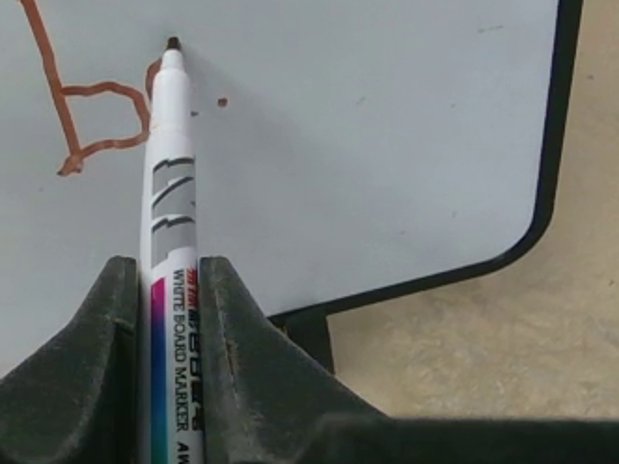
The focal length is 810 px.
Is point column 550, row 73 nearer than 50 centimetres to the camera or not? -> Yes
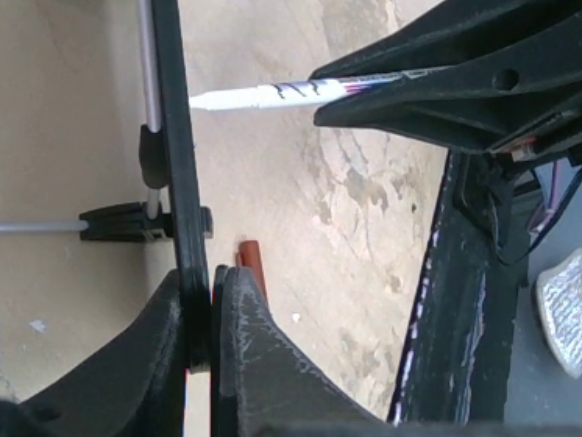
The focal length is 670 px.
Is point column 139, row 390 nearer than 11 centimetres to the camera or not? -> Yes
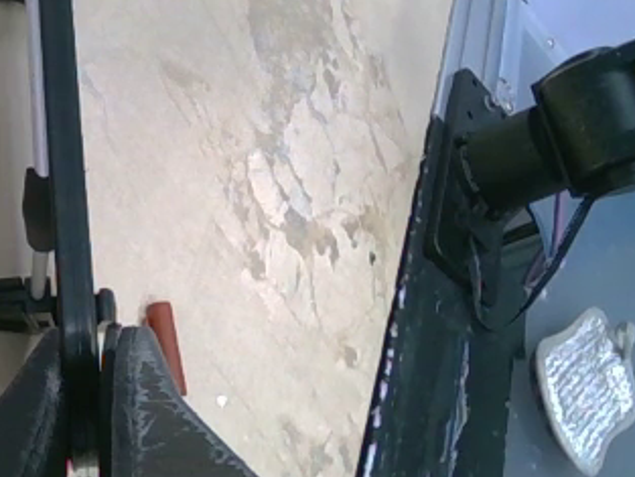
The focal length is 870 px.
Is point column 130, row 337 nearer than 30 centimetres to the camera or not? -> Yes
